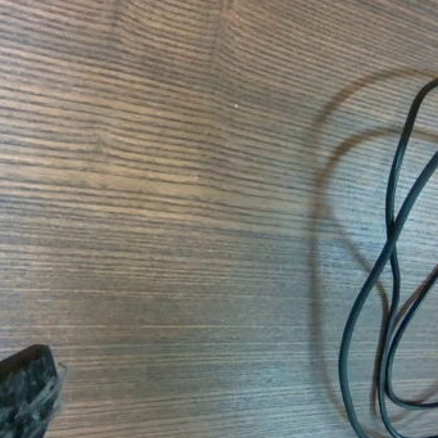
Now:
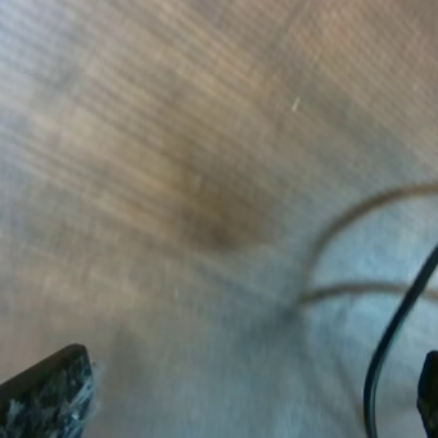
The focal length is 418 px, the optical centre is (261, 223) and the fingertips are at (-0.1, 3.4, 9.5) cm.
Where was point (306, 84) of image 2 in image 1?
[238, 88]
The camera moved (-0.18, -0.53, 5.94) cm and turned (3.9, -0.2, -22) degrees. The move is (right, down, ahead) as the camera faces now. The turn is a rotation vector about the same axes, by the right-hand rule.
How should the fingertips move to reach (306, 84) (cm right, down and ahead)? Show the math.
In image 1: (238, 88)
Lens distortion: small
Without the rotation = (238, 88) rotated by (-3.9, 0.2, 22) degrees = (286, 120)
Shift in y = 120 - 84 = 36 px
Pixels from centre = 120 - 223 = -103 px
Depth = (focal length * move down - pixels from centre * move ahead) / shift = (418 * (-0.53) - (-103) * 5.94) / 36 = (-221.54 - (-611.82)) / 36 = 390.28 / 36 = 10.8 cm
Right of the camera = (x - centre x) * depth / focal length = (306 - 261) * 10.8 / 418 = 1.2 cm
Down from the camera = (y - centre y) * depth / focal length = (84 - 223) * 10.8 / 418 = -3.6 cm
Offset = (right, down, depth) - fingertips = (1.2, -3.6, 10.8) - (-0.1, 3.4, 9.5) = (1.3, -7.0, 1.3) cm
Between the fingers? no
